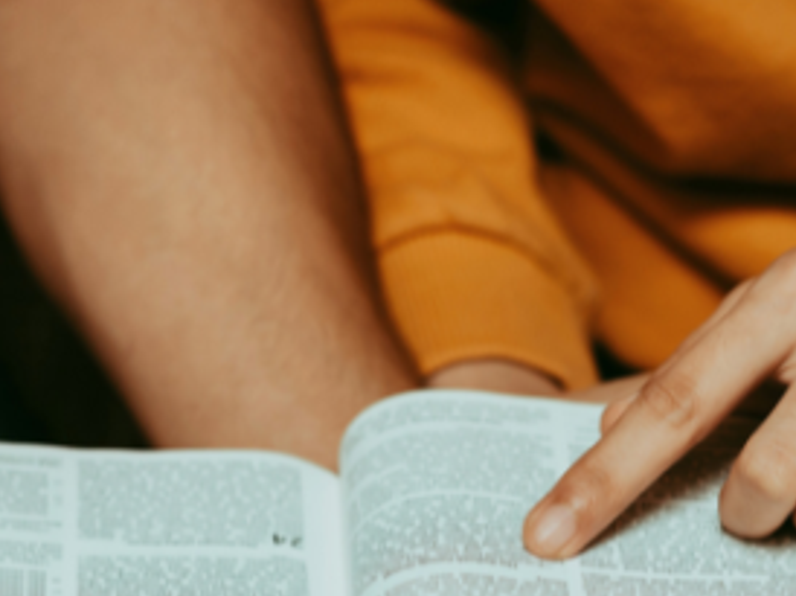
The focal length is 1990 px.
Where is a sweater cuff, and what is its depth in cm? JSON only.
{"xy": [483, 306], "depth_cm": 56.1}
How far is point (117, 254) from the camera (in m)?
0.55
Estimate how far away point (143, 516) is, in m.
0.44
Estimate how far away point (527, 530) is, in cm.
42.4
